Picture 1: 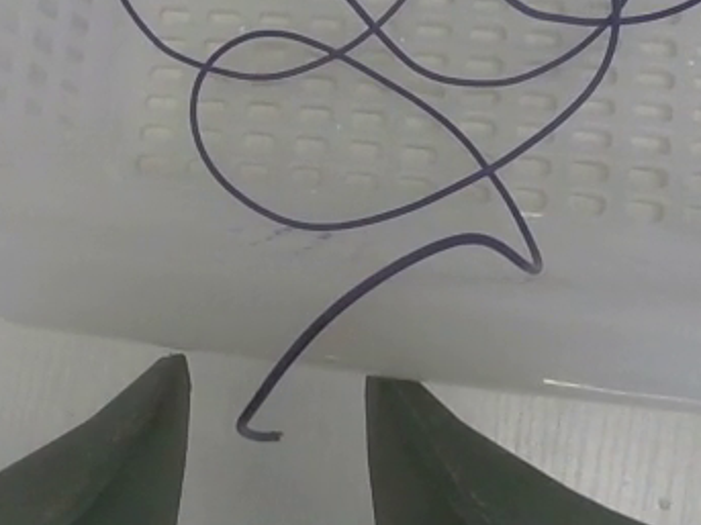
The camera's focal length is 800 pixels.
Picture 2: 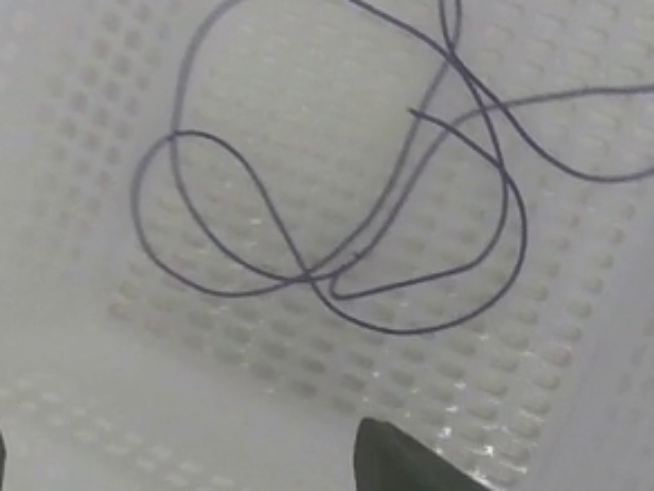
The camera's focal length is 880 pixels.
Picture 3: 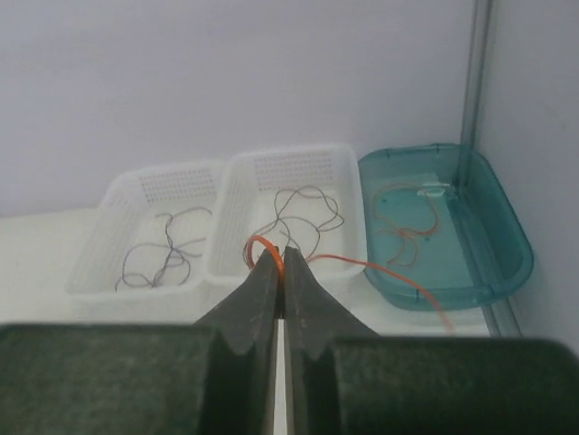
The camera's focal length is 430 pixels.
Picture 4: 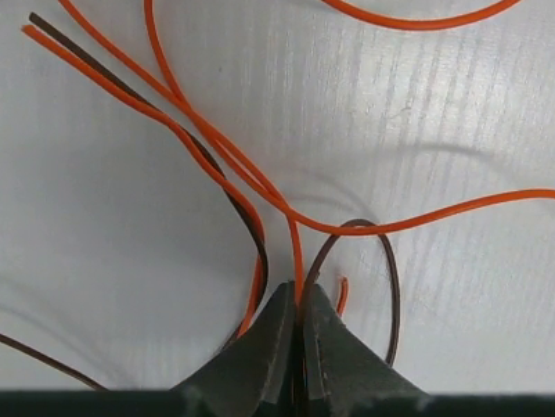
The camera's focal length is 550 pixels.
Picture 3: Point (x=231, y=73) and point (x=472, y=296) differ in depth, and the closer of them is point (x=472, y=296).
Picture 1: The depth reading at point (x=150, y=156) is 9.6 inches.
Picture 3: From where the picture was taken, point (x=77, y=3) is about 27.9 inches away.
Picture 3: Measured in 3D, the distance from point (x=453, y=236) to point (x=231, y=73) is 20.1 inches.
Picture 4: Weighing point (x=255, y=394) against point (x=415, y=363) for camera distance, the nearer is point (x=255, y=394).
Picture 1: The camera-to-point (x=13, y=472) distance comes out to 3.4 inches.
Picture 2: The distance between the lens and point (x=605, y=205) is 13.3 inches.
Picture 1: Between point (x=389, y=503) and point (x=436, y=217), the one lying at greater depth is point (x=436, y=217).
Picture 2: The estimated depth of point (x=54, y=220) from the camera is 12.5 inches.
